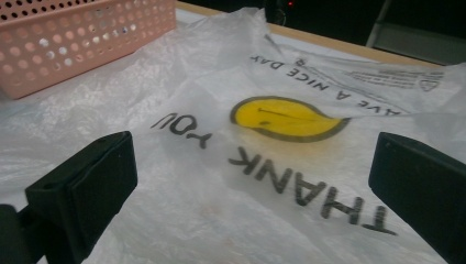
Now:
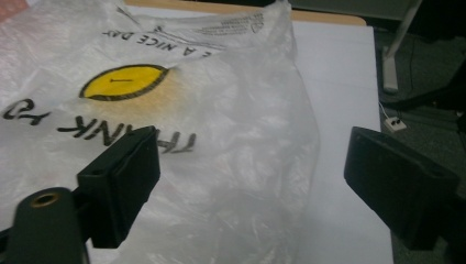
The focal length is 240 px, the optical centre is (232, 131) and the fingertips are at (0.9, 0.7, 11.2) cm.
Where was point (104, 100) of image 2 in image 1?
[270, 136]
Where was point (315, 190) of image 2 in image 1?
out of view
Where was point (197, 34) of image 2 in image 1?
[347, 77]
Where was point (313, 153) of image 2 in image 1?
out of view
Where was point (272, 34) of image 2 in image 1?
[455, 99]
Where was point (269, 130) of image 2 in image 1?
out of view
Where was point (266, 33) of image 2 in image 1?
[444, 95]
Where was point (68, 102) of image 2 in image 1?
[229, 128]
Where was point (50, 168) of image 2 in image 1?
[222, 203]
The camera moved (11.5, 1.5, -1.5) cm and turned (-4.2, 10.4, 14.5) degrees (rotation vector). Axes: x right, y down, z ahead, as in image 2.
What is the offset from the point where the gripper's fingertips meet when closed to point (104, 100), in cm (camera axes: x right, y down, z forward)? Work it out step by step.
Same point in image 1: (270, 136)
Lens distortion: small
Corrected for the turn = (270, 136) rotated by (4.2, -10.4, -14.5) degrees = (224, 114)
Shift in x = 224 - 104 = 120 px
Pixels from centre = 224 - 232 = -8 px
Depth = (focal length * move right - pixels from centre * move ahead) / shift = (240 * 11.5 - (-8) * (-1.5)) / 120 = (2760 - 12) / 120 = 2748 / 120 = 22.9 cm
Right of the camera = (x - centre x) * depth / focal length = (104 - 232) * 22.9 / 240 = -12.2 cm
Down from the camera = (y - centre y) * depth / focal length = (100 - 131) * 22.9 / 240 = -3.0 cm
From the fingertips = (right, down, depth) - fingertips = (-12.2, -3.0, 22.9) - (0.9, 0.7, 11.2) = (-13.1, -3.7, 11.7) cm
If I closed now, would that point be between the fingertips? no
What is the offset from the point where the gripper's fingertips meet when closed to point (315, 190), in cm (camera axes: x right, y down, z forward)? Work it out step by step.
Same point in image 1: out of view, so can't triangulate
Depth: about 17.3 cm
Right of the camera = (x - centre x) * depth / focal length = (315 - 232) * 17.3 / 240 = 6.0 cm
Down from the camera = (y - centre y) * depth / focal length = (190 - 131) * 17.3 / 240 = 4.3 cm
From the fingertips = (right, down, depth) - fingertips = (6.0, 4.3, 17.3) - (0.9, 0.7, 11.2) = (5.1, 3.6, 6.1) cm
If I closed now, would that point be between the fingertips? no
